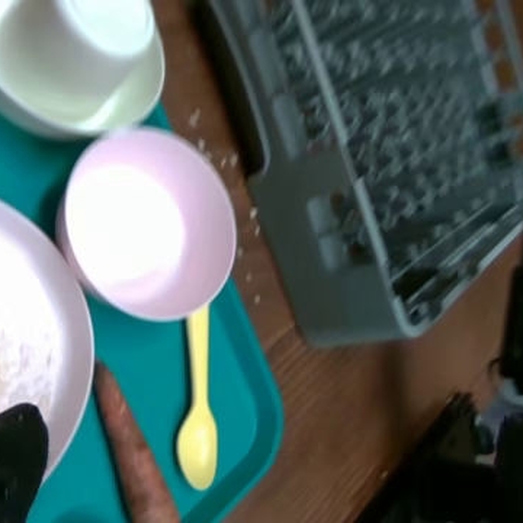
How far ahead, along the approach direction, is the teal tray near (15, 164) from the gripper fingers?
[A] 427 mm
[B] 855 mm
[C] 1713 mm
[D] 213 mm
D
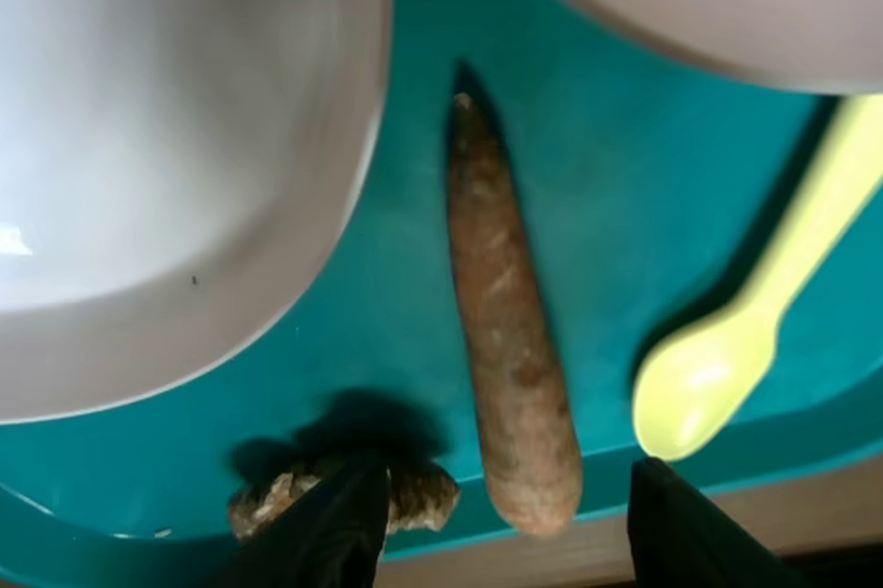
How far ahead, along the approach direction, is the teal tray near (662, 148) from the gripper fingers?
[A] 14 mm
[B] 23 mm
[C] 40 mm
C
